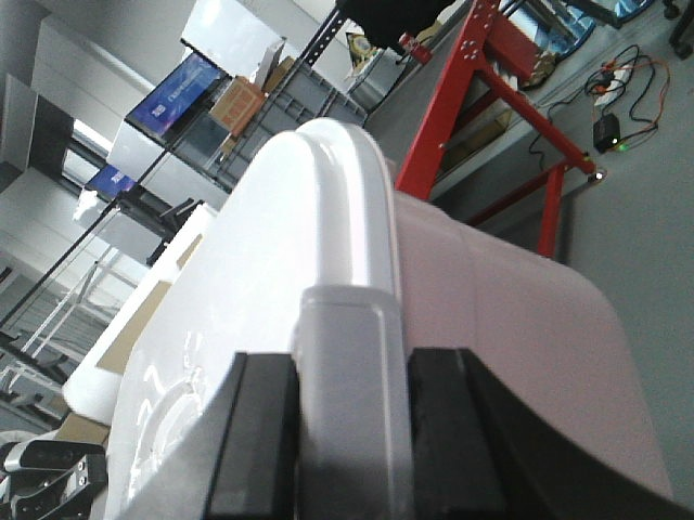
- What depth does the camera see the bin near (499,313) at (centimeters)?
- It's 13.1 cm away.
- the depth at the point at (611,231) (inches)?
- 59.6 in, roughly.
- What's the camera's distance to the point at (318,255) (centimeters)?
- Approximately 11.1 cm.
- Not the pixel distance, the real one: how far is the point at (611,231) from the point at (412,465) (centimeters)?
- approx 160.3 cm
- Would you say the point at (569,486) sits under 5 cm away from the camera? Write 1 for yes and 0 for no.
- 0
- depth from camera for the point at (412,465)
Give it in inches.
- I'd estimate 3.4 in.
